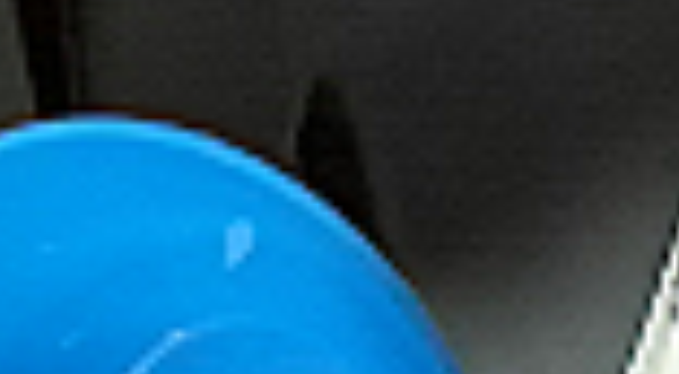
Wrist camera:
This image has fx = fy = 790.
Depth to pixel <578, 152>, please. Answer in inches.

It's roughly 15.3 in from the lens.

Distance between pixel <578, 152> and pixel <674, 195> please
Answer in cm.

Approximately 5.0 cm.

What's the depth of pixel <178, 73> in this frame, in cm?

Its depth is about 54.0 cm.

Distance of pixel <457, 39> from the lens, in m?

It's 0.423 m away.

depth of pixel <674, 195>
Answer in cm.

Close to 36.7 cm.

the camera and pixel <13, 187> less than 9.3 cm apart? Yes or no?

no

